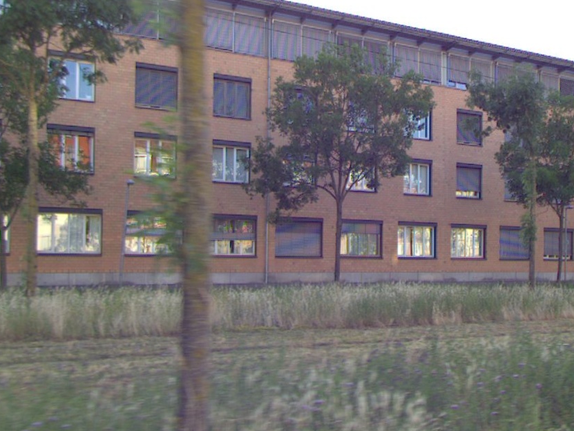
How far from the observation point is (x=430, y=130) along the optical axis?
39.5m

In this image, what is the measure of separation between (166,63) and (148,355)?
5682mm

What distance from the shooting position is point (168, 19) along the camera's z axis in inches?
122

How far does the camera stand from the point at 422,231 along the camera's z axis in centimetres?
3975

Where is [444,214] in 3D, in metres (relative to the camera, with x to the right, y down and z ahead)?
(9.44, -0.05, 39.84)

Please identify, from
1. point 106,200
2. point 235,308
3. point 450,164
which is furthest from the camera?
point 450,164

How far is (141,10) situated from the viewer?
3.21 m

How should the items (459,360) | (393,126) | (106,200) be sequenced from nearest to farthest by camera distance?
(459,360) < (393,126) < (106,200)

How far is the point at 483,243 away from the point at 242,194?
15787 mm

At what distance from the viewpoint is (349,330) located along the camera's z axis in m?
10.9

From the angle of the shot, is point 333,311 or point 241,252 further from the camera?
point 241,252

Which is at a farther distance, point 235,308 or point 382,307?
point 382,307

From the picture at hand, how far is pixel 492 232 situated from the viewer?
1621 inches

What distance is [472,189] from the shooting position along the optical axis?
41.1 metres

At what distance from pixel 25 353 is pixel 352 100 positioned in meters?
24.8

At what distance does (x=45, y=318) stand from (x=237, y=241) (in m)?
23.7

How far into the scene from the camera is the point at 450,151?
40111mm

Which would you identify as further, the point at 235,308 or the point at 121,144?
the point at 121,144

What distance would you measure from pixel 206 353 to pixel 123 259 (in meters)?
24.7

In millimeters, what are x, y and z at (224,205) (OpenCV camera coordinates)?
(-2992, -491, 34219)

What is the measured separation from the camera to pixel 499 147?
3655 centimetres

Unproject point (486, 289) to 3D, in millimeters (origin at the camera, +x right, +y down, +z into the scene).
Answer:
(4483, 1589, 14822)

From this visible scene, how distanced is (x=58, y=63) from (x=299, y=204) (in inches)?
865
